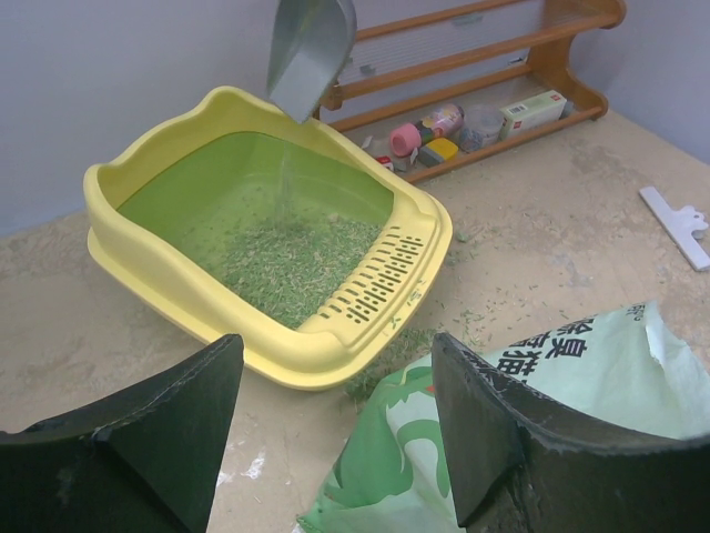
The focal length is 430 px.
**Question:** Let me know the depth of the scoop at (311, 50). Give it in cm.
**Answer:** roughly 42.5 cm

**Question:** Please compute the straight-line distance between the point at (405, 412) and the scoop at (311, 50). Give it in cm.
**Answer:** roughly 34.9 cm

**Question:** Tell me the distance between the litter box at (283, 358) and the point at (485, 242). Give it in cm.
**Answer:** roughly 33.0 cm

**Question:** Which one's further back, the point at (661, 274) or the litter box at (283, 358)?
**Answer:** the point at (661, 274)

